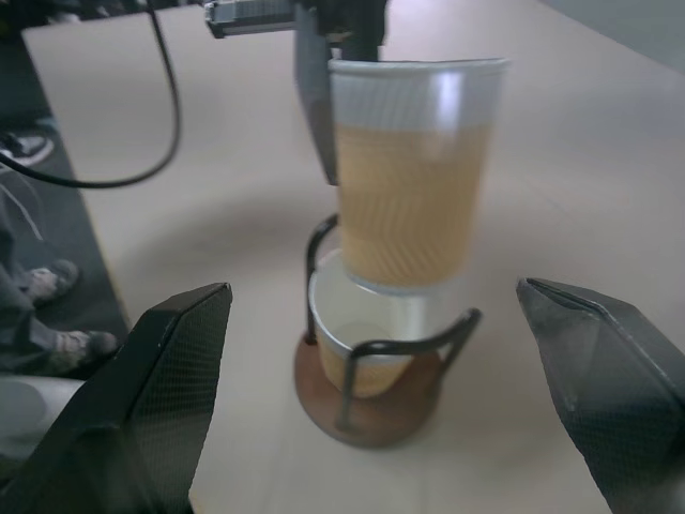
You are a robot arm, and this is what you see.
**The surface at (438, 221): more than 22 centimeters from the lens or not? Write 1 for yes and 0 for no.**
0

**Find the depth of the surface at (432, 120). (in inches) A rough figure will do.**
That's 6 inches.

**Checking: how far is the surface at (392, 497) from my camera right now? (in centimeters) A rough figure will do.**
The surface at (392, 497) sits about 25 centimeters away.

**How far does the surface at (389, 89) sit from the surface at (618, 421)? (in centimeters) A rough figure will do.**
About 11 centimeters apart.

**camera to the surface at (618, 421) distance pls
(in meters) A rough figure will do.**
The camera is 0.07 meters from the surface at (618, 421).

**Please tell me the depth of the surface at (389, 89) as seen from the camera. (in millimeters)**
Estimated at 138 millimeters.

